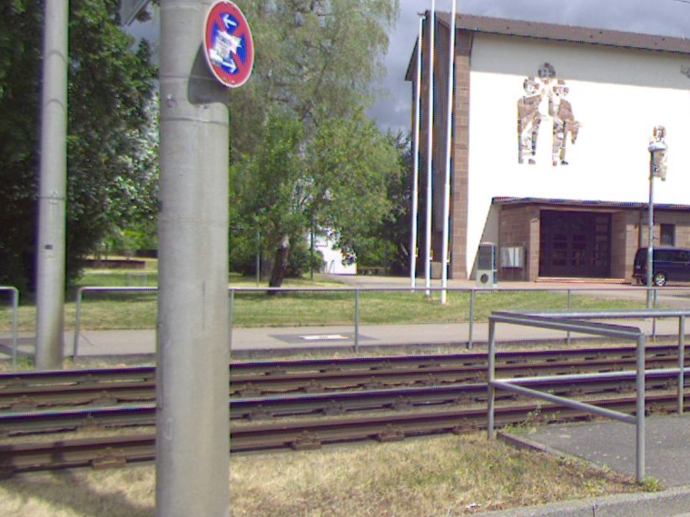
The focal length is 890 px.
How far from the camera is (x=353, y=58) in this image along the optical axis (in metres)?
31.9

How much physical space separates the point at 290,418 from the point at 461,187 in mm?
45638

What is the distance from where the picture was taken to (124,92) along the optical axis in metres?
23.3

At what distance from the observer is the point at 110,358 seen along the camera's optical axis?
13.0 meters

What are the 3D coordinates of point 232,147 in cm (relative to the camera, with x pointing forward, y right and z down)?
(2246, -257, -256)

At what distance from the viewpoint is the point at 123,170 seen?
20.6 meters

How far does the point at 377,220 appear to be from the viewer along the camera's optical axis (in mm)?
57086

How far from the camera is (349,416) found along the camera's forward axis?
7927 mm

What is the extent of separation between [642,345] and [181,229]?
130 feet

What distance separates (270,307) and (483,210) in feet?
117

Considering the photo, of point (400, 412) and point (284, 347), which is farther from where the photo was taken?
point (284, 347)

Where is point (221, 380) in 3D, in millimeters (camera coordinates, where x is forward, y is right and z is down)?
(10734, -1346, 1344)

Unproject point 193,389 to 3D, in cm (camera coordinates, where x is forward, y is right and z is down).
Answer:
(1051, -162, 140)

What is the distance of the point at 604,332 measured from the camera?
1611 cm

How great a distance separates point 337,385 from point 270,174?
42.4 ft

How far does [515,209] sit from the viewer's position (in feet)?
152

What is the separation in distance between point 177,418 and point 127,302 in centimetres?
1010

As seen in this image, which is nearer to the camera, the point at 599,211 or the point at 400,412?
the point at 400,412

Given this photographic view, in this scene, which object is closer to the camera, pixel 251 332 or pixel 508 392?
pixel 508 392

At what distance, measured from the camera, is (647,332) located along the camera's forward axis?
53.7 ft

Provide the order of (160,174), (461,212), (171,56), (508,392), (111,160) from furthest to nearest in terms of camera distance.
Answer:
(461,212), (171,56), (160,174), (111,160), (508,392)

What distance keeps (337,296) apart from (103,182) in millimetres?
5707

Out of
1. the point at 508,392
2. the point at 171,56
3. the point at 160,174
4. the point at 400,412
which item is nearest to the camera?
the point at 400,412
